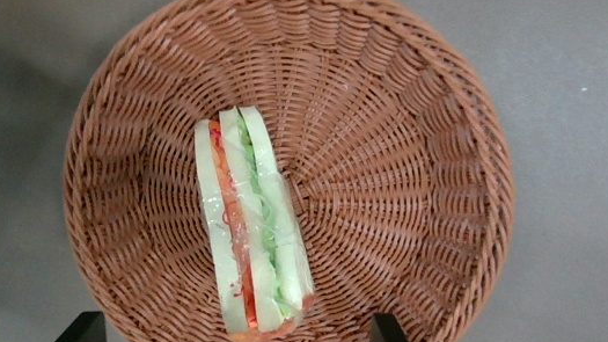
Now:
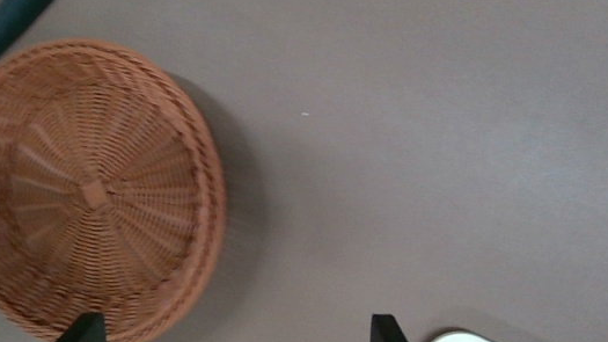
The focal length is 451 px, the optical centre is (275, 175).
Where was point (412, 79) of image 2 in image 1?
out of view
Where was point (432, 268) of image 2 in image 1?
out of view
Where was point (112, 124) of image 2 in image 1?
[311, 102]
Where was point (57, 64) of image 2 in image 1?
[245, 13]
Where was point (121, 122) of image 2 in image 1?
[324, 99]
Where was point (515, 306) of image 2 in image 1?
out of view
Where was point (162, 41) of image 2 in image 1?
out of view
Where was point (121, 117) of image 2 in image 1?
[324, 92]
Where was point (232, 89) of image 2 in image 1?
[482, 53]
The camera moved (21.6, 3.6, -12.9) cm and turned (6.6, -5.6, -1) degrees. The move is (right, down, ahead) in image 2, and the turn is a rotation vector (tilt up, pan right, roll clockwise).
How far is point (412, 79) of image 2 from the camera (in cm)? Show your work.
Same point in image 1: out of view, so can't triangulate
Depth ≈ 39.7 cm
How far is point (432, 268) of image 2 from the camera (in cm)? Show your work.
Same point in image 1: out of view, so can't triangulate
Depth ≈ 40.8 cm
